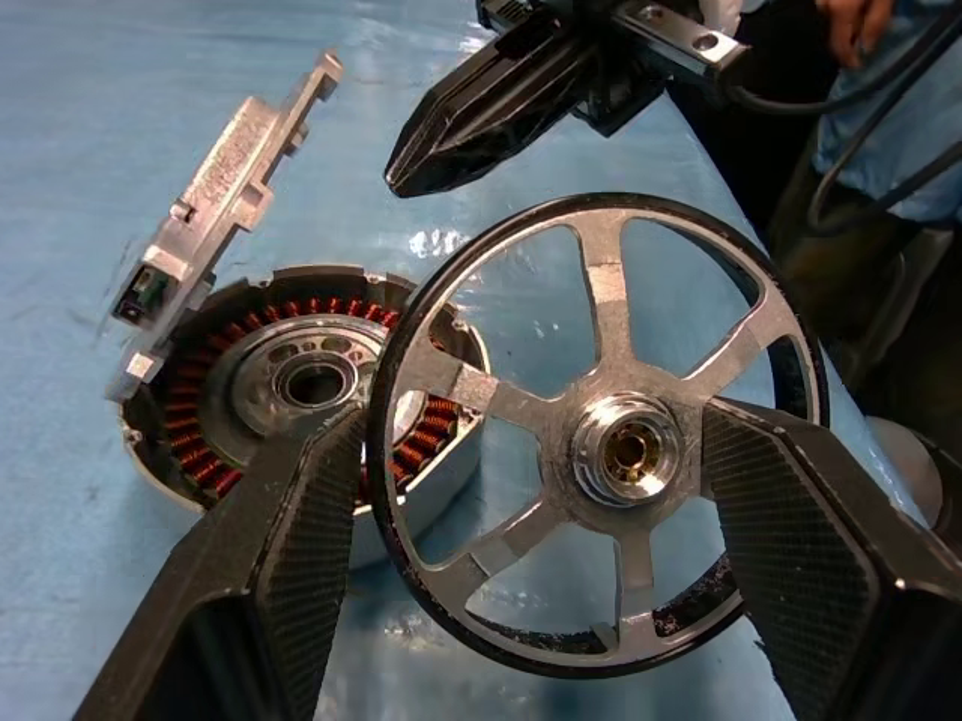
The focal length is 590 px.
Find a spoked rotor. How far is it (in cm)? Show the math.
Location: (600, 449)
Edge pixels: (483, 652), (688, 206)
Size in the image = √((688 - 483)² + (652 - 206)²) = 491 px
Real size ≈ 8.5 cm
Distance from the camera = focal length · real size / size in the image = 590 · 8.5 / 491 = 10.2 cm
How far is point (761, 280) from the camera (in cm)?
10.0
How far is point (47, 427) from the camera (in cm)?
17.6
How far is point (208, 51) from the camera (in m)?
0.413
